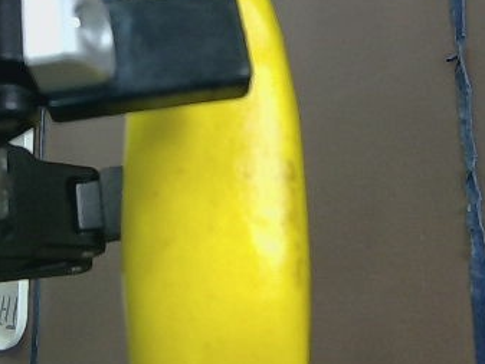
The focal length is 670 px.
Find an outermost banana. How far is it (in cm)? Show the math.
Pixel: (215, 189)
Opposite edges: (124, 181), (302, 181)
Span in pixels = 302 − 124 = 178 px
Physical span ≈ 4.2 cm
Distance from the camera = focal length × physical span / span in pixels = 670 × 4.2 / 178 = 15.8 cm
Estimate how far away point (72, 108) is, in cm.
13.5
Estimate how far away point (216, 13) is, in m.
0.135
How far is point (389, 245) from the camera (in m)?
0.370
